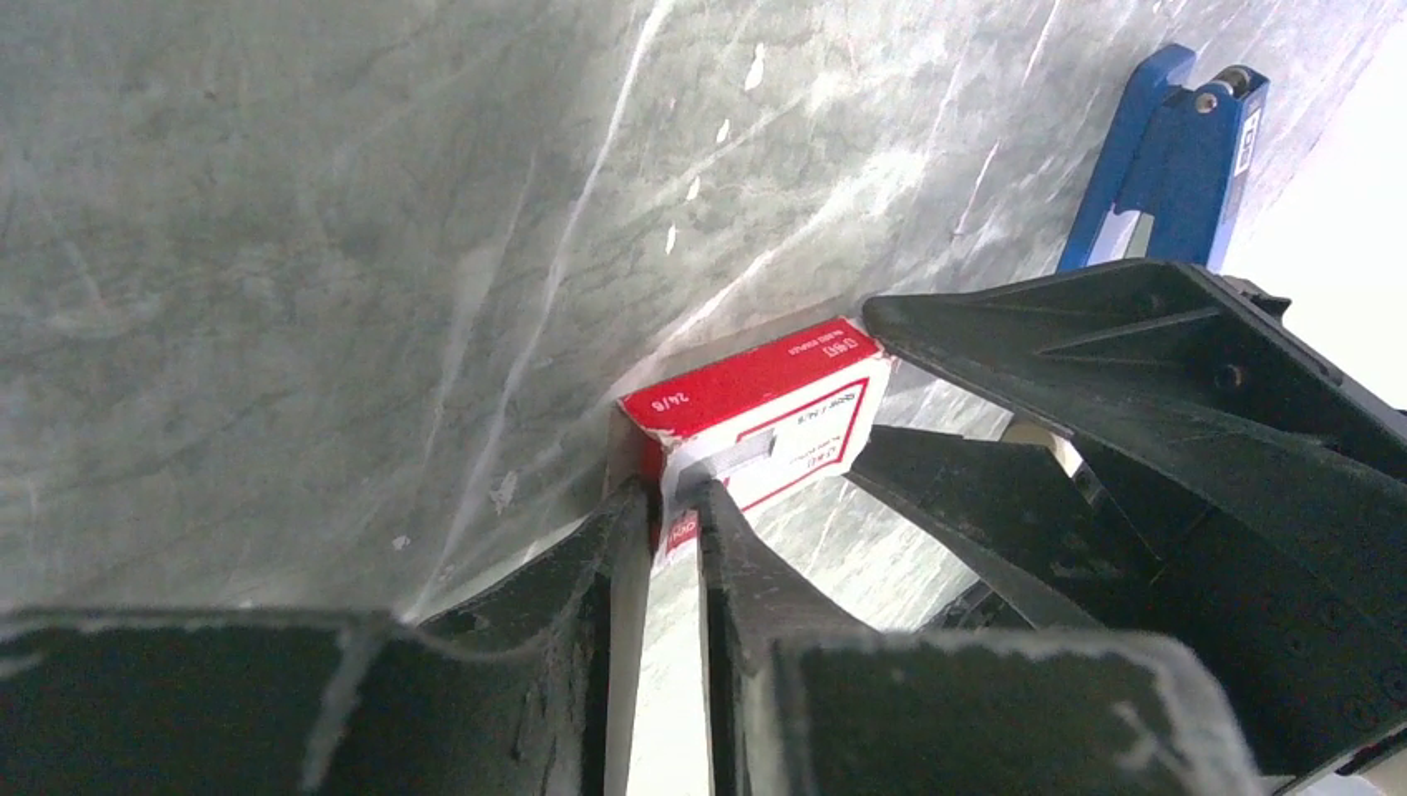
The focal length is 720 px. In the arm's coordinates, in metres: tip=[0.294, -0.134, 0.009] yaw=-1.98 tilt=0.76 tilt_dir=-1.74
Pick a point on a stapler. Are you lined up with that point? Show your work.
Stapler: at (1162, 166)
Going straight down, the gripper lands at: (672, 486)
Error right in the image ≈ 0.207 m
Error up in the image ≈ 0.015 m
Image right, in the arm's axes = (cos(yaw), sin(yaw)) = (cos(-1.98), sin(-1.98)) = (-0.398, -0.917)
Image up, in the arm's axes = (-sin(yaw), cos(yaw)) = (0.917, -0.398)
Move = error right × image right + error up × image up = 0.207 × (-0.398, -0.917) + 0.015 × (0.917, -0.398) = (-0.069, -0.196) m
Target = tip + move = (0.294, -0.134) + (-0.069, -0.196) = (0.225, -0.330) m
Distance to move = √((-0.069)² + (-0.196)²) = 0.208 m
Lined up (within 0.02 m)? 0.208 ≥ 0.02, so no
